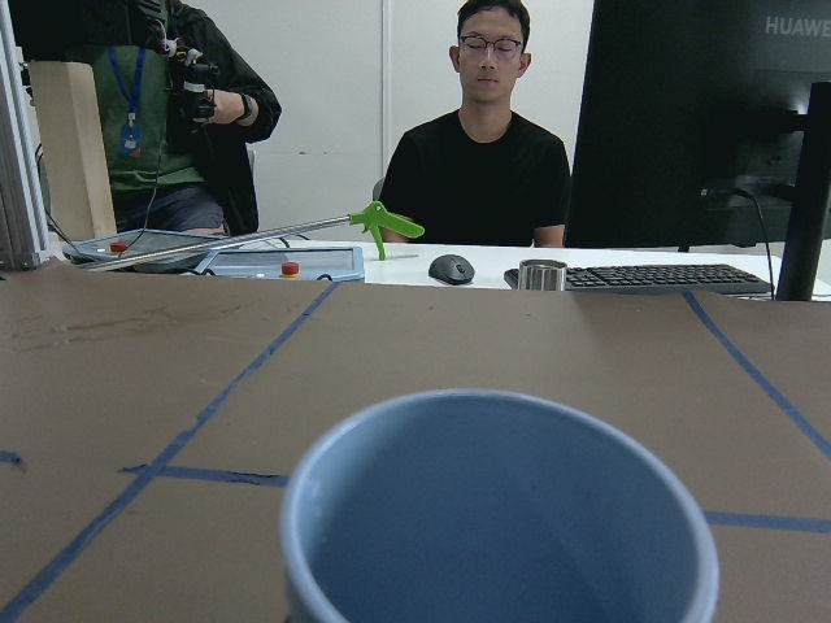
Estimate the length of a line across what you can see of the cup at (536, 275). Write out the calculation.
Physical span ≈ 5.6 cm
Edges: (518, 275), (565, 275)
Span in the image = 565 − 518 = 47 px
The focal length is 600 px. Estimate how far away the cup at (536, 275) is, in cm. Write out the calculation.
Depth = focal length × physical span / span in the image = 600 × 5.6 / 47 = 71.5 cm
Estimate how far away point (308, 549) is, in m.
0.133
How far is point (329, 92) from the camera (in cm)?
250.7
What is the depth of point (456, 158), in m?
1.527
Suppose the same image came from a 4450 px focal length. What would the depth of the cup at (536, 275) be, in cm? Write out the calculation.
Depth = focal length × physical span / span in the image = 4450 × 5.6 / 47 = 530.2 cm
